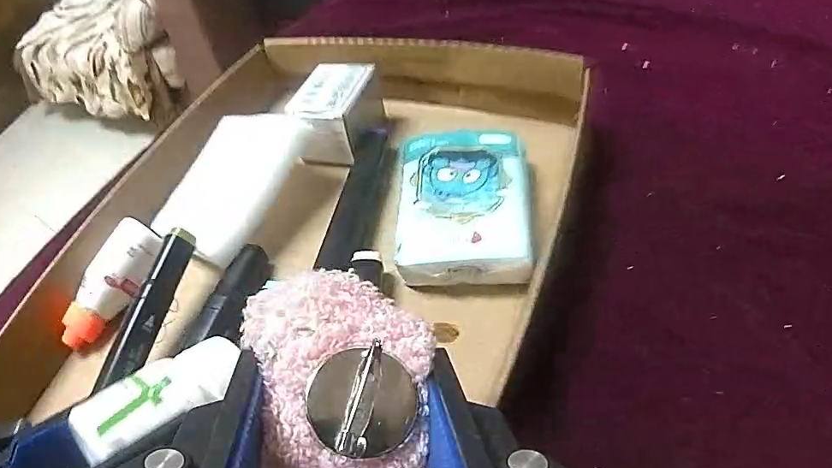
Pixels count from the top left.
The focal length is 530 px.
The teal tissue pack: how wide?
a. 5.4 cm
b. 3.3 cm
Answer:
a
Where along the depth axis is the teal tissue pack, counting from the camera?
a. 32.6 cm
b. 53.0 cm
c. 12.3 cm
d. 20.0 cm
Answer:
d
